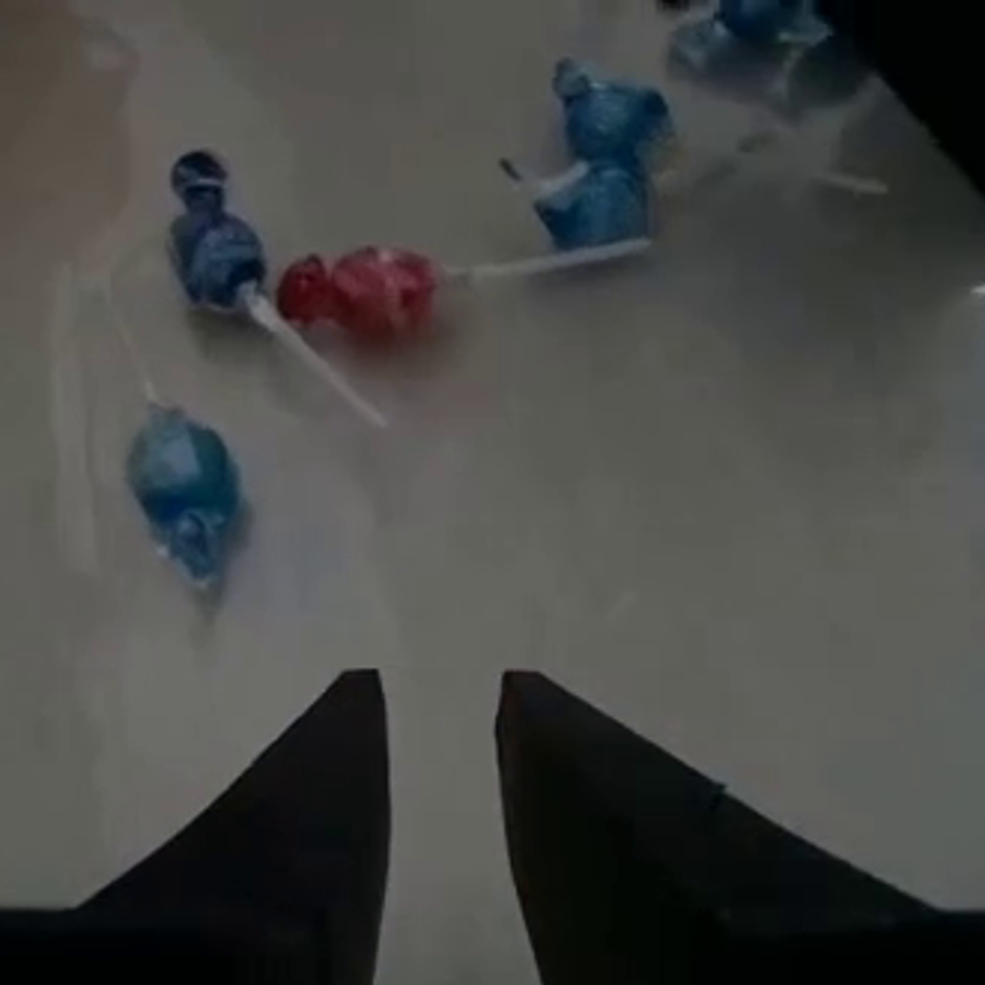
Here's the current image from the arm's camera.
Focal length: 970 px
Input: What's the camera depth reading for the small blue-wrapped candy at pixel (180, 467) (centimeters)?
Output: 18 centimeters
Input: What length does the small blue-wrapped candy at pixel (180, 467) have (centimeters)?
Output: 3 centimeters
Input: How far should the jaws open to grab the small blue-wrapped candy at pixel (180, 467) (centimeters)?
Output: 2 centimeters
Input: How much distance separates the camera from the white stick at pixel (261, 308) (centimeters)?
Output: 21 centimeters
